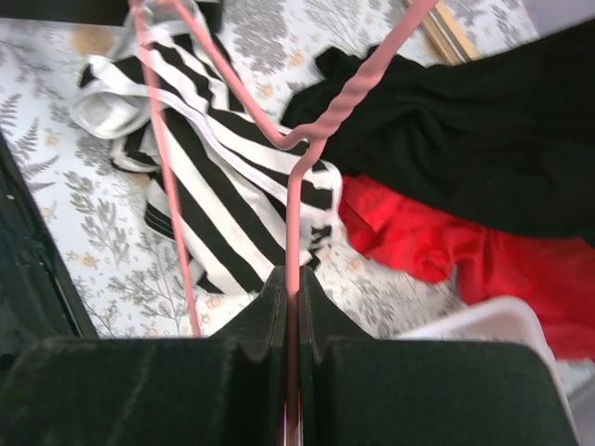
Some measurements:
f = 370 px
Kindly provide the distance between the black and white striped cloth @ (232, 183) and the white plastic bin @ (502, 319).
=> 11.8 inches.
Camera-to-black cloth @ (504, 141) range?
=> 14.2 inches.
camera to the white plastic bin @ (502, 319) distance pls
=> 14.5 inches.
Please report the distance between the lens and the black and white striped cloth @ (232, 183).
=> 13.0 inches.
